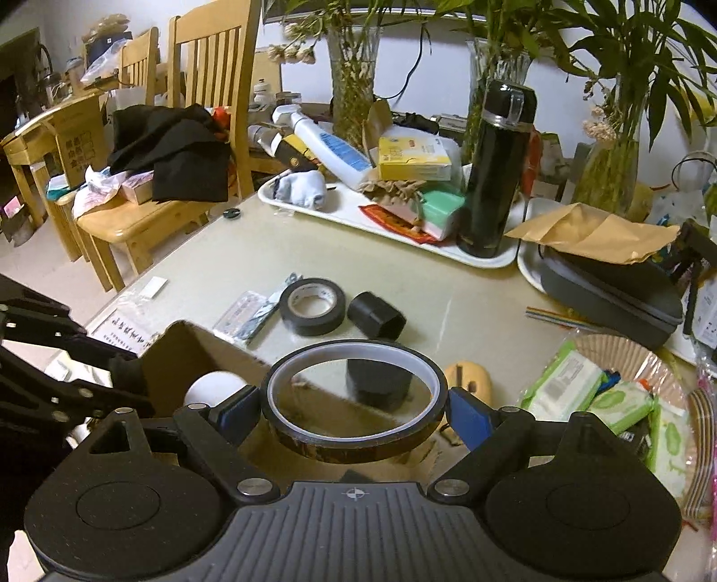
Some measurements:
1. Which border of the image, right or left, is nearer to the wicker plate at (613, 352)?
right
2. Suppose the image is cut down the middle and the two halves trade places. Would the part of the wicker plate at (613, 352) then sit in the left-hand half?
yes
